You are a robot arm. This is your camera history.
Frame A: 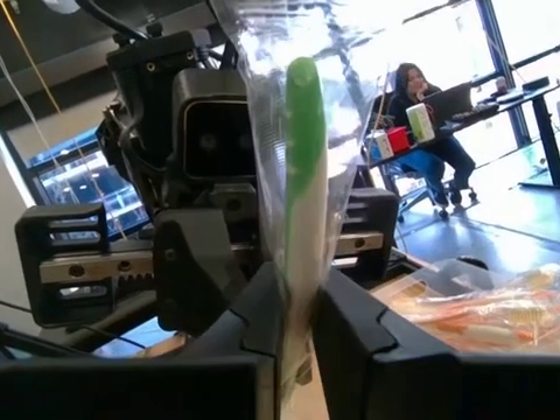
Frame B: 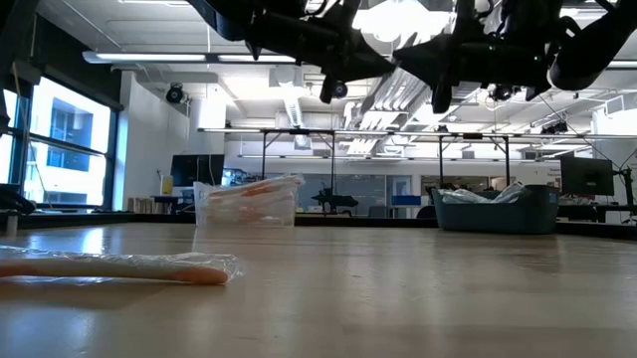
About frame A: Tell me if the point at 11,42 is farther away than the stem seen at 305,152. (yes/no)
Yes
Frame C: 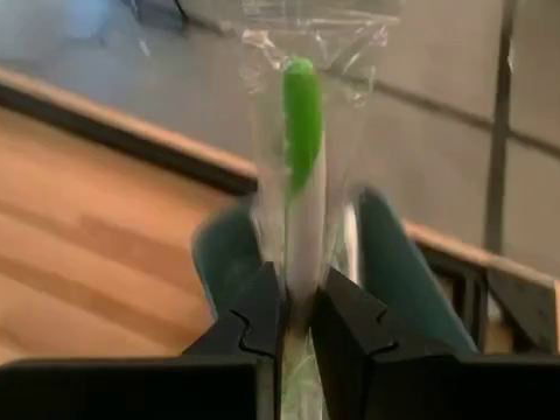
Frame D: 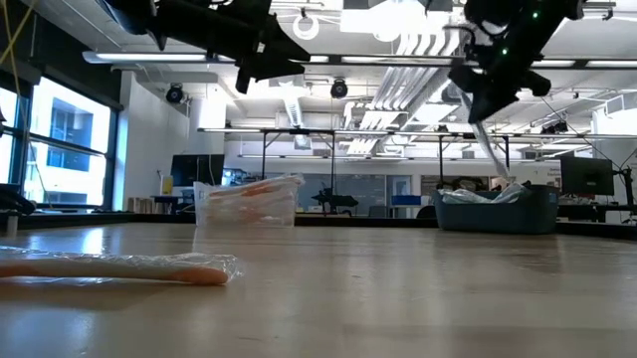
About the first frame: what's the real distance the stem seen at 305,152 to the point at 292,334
4.3 cm
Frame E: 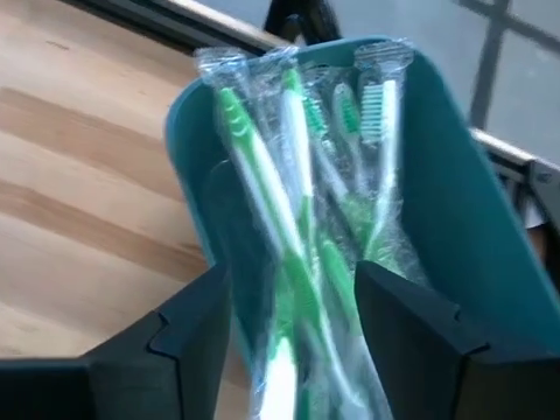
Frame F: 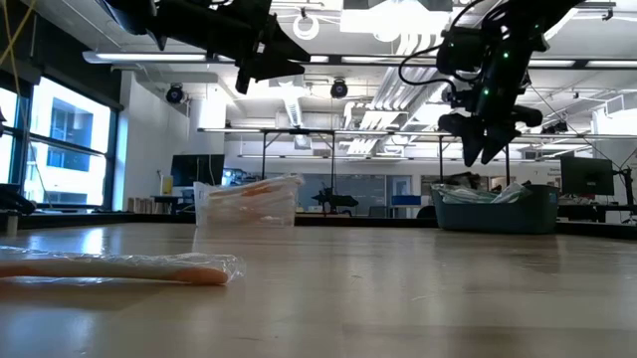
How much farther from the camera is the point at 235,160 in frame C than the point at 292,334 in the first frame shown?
27.8 cm
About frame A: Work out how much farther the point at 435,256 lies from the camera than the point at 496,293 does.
222.6 cm
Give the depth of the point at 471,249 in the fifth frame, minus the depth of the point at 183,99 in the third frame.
-134.0 cm
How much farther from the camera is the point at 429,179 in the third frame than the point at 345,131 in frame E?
140.6 cm
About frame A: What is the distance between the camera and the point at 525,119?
372.4 cm
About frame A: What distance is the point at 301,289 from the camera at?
8.8 cm
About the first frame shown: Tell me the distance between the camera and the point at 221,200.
18.9 cm
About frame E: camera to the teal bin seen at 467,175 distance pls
19.9 cm
